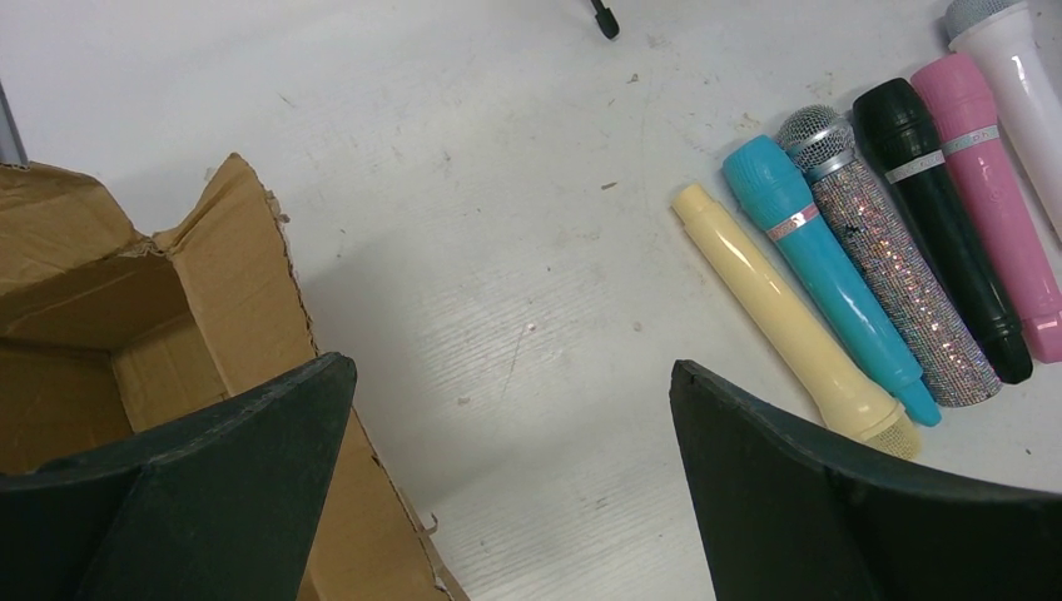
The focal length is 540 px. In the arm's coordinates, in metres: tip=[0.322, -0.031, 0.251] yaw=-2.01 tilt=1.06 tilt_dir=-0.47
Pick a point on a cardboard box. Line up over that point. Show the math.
Cardboard box: pixel (157, 322)
Spot straight below the gripper: (510, 390)
Error right in the image ≈ -0.242 m
Error up in the image ≈ 0.044 m
Image right, in the arm's axes = (cos(yaw), sin(yaw)) = (cos(-2.01), sin(-2.01)) = (-0.425, -0.905)
Image up, in the arm's axes = (-sin(yaw), cos(yaw)) = (0.905, -0.425)
Move = error right × image right + error up × image up = -0.242 × (-0.425, -0.905) + 0.044 × (0.905, -0.425) = (0.143, 0.200) m
Target = tip + move = (0.322, -0.031) + (0.143, 0.200) = (0.465, 0.169) m
Length of the move = √(0.143² + 0.200²) = 0.246 m
Already lined up (within 0.02 m)? 0.246 ≥ 0.02, so no
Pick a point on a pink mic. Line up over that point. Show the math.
Pink mic: pixel (949, 82)
Spot straight below the gripper: (510, 390)
Error right in the image ≈ 0.322 m
Error up in the image ≈ 0.224 m
Image right, in the arm's axes = (cos(yaw), sin(yaw)) = (cos(-2.01), sin(-2.01)) = (-0.425, -0.905)
Image up, in the arm's axes = (-sin(yaw), cos(yaw)) = (0.905, -0.425)
Move = error right × image right + error up × image up = 0.322 × (-0.425, -0.905) + 0.224 × (0.905, -0.425) = (0.066, -0.387) m
Target = tip + move = (0.322, -0.031) + (0.066, -0.387) = (0.388, -0.418) m
Length of the move = √(0.066² + (-0.387)²) = 0.393 m
Already lined up (within 0.02 m)? 0.393 ≥ 0.02, so no
